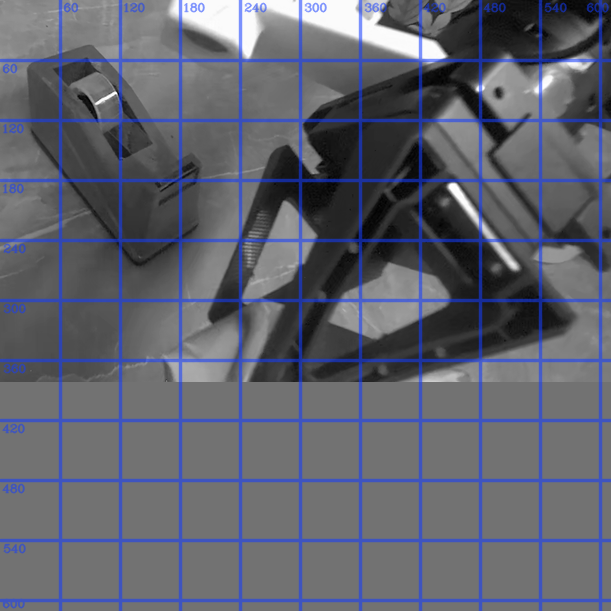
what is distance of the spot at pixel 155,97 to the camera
0.399m
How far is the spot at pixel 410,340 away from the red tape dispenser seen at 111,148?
0.216m
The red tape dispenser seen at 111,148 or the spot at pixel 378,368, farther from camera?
the red tape dispenser seen at 111,148
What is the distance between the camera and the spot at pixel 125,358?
0.250m
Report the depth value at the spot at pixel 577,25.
0.169m
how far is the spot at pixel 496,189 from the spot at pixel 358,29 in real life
0.057m
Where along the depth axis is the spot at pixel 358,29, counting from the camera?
0.144m
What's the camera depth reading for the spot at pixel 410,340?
0.134m
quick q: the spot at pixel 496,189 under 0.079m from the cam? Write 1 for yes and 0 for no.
0
